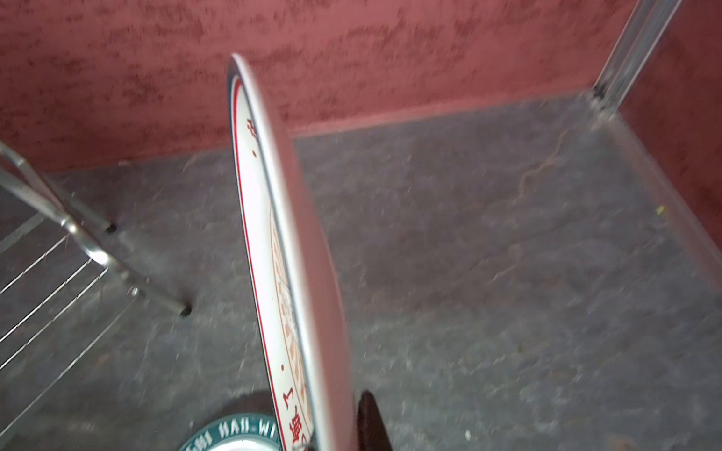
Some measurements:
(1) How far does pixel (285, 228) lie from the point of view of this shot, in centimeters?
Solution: 6.7
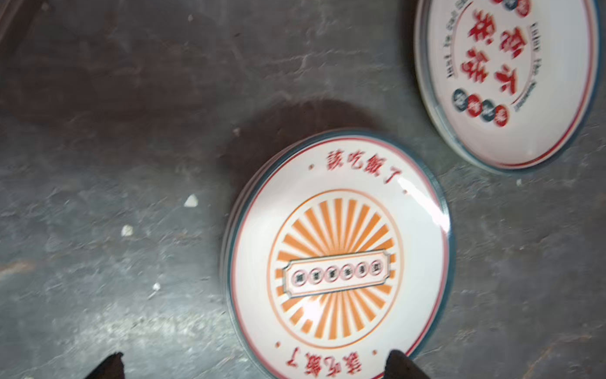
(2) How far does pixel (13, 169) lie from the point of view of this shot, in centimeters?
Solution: 15.9
